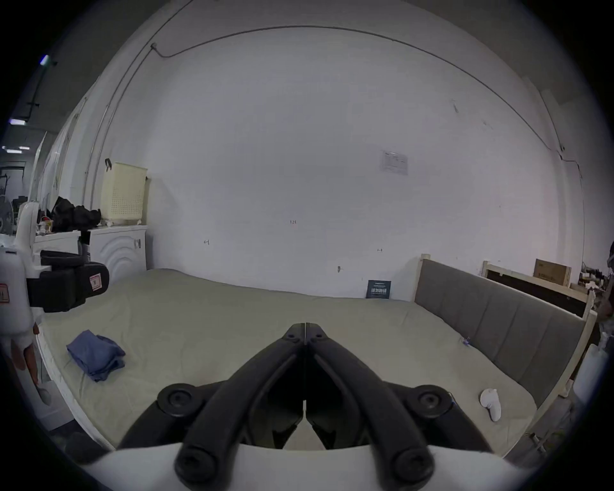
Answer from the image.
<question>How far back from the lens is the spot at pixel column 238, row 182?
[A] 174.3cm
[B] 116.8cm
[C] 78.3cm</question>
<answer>[B] 116.8cm</answer>
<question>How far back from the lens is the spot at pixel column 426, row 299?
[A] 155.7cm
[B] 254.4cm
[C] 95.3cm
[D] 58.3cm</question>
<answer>[C] 95.3cm</answer>
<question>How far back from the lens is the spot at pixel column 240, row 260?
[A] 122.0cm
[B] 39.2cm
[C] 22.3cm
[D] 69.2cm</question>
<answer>[A] 122.0cm</answer>
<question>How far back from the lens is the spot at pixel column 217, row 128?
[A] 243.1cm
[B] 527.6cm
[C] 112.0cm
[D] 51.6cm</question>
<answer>[C] 112.0cm</answer>
